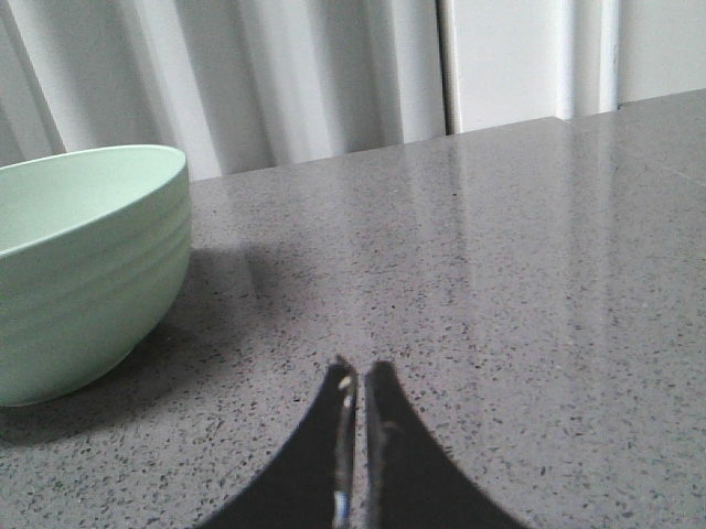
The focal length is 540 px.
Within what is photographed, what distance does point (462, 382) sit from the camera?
244 millimetres

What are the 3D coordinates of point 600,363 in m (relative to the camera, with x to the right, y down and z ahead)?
(0.108, 0.049, 0.241)

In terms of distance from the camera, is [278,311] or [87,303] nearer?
[87,303]

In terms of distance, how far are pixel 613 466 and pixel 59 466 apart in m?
0.225

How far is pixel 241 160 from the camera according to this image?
2.106ft

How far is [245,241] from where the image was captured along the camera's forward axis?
43.6 centimetres

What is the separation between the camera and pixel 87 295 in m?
0.231

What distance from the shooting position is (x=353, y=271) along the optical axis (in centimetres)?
36.0

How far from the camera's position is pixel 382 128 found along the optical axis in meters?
0.652

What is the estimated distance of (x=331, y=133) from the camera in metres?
0.627

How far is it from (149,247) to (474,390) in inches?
6.33

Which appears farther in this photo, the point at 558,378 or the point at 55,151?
the point at 55,151

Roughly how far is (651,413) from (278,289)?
0.729 feet

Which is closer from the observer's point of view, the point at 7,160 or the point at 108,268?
the point at 108,268

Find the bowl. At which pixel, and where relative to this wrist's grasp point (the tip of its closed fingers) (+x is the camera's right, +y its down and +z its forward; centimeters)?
[83, 266], offset (-11.3, -2.7, 10.6)

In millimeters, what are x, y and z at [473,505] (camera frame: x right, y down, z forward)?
(14, 31, 67)

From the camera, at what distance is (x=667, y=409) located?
8.34 inches

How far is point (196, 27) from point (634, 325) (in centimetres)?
50.9
